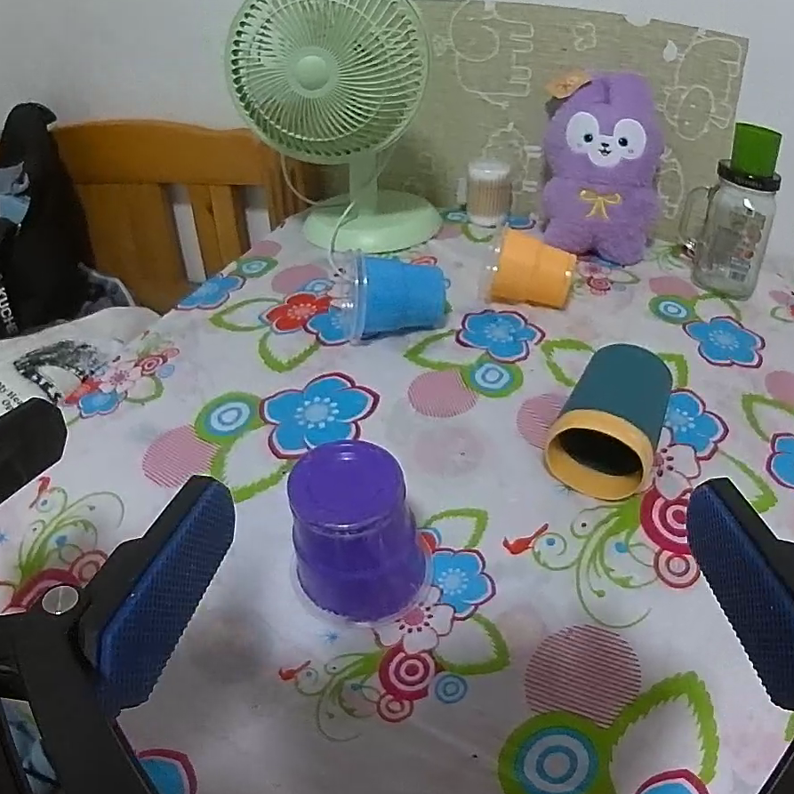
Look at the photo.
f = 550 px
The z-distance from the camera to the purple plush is 57 cm.
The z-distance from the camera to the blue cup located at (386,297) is 44 cm.
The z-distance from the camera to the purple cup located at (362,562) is 22 cm.
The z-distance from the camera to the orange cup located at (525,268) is 49 cm.
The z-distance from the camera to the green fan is 47 cm.
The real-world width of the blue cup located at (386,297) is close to 6 cm.
